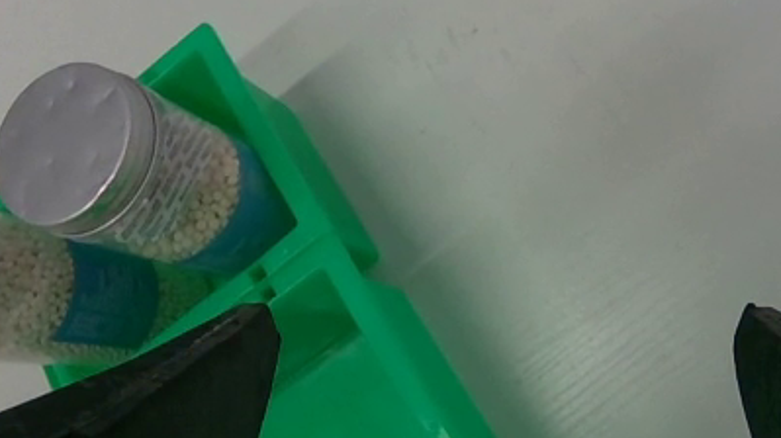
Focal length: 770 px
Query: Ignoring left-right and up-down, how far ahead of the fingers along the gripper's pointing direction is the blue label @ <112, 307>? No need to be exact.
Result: 102 millimetres.
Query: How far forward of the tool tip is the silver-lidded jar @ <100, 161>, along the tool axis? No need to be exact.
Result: 90 millimetres.
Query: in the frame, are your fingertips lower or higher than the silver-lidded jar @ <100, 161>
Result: Lower.
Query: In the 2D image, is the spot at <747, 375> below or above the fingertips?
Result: Below.
